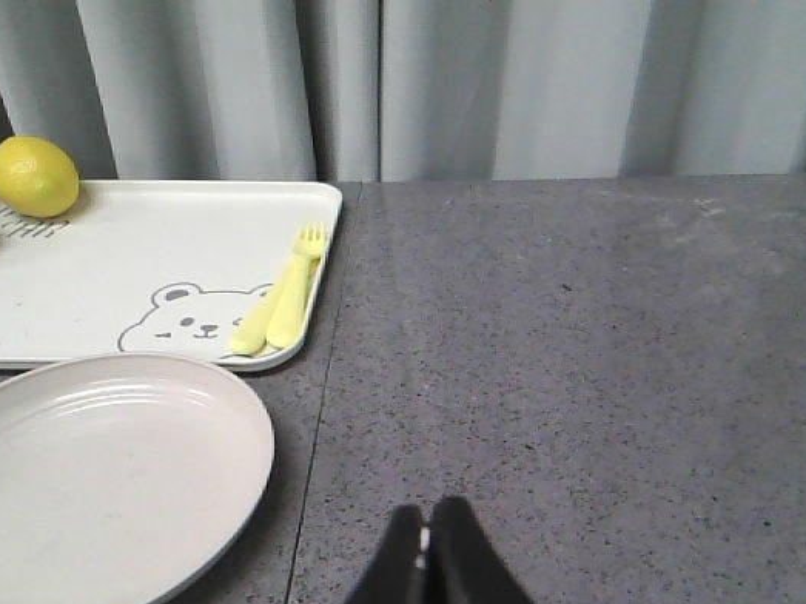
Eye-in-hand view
The plate at <99, 478>: left or right of the hand?
A: left B: right
A

Compute the distance along the gripper's forward axis from the finger tips to the plate at <99, 478>.
A: 17 inches B: 11 inches C: 28 inches D: 6 inches
B

